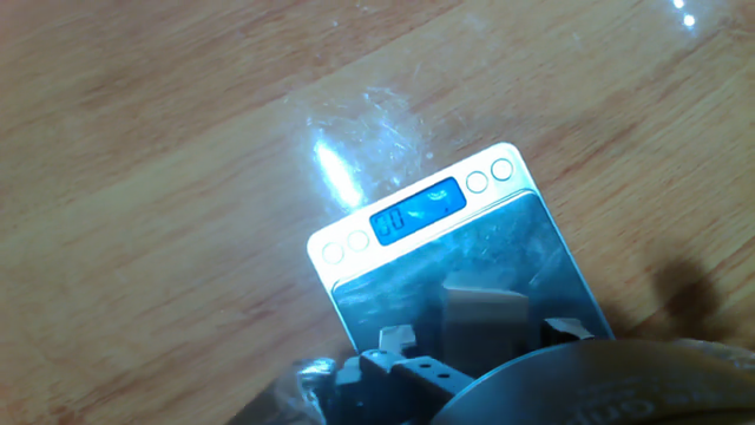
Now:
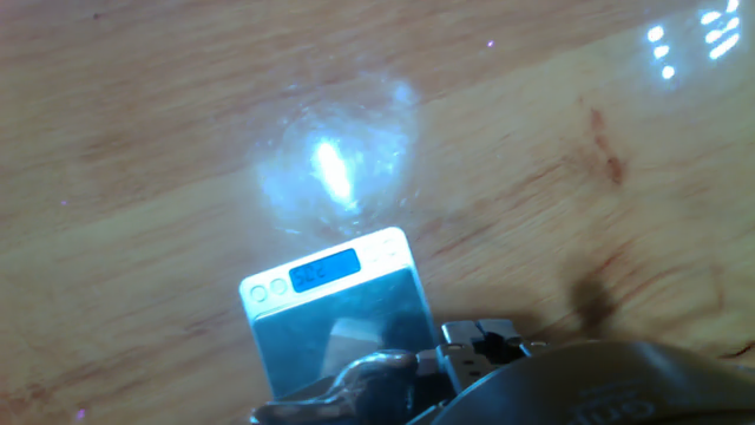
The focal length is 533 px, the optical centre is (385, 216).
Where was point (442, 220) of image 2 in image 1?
[566, 126]
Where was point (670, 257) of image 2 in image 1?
out of view
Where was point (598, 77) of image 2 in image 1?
out of view
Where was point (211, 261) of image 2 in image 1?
[265, 220]
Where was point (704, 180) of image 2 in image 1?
out of view
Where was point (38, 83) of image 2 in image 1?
[14, 19]
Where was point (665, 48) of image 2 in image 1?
out of view
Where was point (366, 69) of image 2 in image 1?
out of view
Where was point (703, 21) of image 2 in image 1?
out of view
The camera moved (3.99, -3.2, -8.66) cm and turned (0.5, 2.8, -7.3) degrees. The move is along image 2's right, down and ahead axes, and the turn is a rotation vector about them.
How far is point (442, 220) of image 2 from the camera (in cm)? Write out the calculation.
Match in image 1: (566, 126)
Lens distortion: small
Without the rotation = (566, 126) rotated by (-0.5, -2.8, 7.3) degrees = (547, 154)
Parallax in x = 547 - 442 = 105 px
Pixels from centre = 547 - 385 = 162 px
Depth = (focal length × move right - pixels from centre × move ahead) / parallax = (533 × 3.99 - 162 × (-8.66)) / 105 = (2126.67 - (-1402.92)) / 105 = 3529.59 / 105 = 33.6 cm
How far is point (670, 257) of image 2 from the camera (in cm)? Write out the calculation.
Match in image 1: out of view, so can't triangulate
Depth by eye ≈ 34.7 cm
